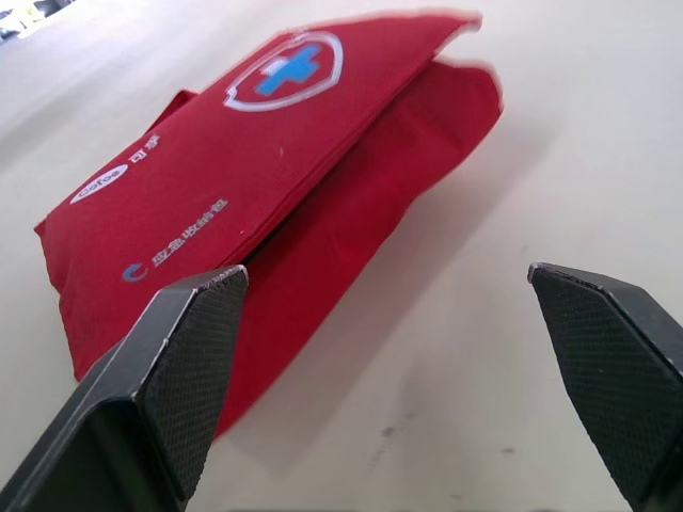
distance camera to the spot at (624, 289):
8 cm
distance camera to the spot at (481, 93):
18 cm
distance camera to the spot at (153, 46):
42 cm
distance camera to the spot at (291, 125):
17 cm
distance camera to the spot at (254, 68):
21 cm
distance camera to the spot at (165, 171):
19 cm
